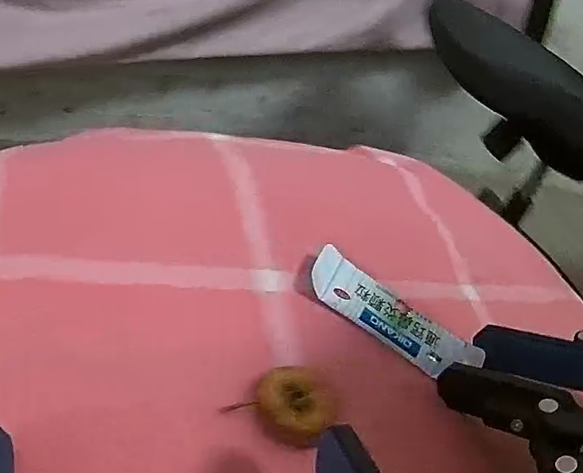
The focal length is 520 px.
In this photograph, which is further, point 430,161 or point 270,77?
point 430,161

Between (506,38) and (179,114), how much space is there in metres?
0.680

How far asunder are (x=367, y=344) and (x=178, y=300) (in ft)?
0.231

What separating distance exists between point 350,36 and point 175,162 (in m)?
0.886

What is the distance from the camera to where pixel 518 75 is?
610 millimetres

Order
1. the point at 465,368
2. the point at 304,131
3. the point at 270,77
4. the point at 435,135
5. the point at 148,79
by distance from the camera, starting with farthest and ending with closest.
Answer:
the point at 435,135 > the point at 304,131 > the point at 270,77 > the point at 148,79 > the point at 465,368

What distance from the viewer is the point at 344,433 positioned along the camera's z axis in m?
0.106

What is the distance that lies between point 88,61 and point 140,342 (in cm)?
81.8

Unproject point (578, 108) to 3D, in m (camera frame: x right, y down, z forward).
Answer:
(0.393, -0.176, 0.603)

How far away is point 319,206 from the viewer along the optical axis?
238 millimetres

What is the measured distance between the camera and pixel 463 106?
1.301m

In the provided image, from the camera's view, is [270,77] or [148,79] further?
[270,77]

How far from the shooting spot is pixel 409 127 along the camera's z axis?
1.304 meters

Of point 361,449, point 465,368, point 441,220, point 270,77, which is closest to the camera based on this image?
point 361,449

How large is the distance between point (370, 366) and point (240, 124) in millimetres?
1020

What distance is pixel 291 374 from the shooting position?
160 mm

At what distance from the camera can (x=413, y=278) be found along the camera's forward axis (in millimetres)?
225

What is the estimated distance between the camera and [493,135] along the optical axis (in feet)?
2.731

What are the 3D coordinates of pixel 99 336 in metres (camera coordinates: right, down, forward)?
(-0.057, 0.030, 0.146)

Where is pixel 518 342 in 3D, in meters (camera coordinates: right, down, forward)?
(0.090, 0.037, 0.185)

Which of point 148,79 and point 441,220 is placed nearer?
point 441,220

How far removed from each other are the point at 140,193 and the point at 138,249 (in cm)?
3.3

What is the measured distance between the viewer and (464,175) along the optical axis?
1438 millimetres
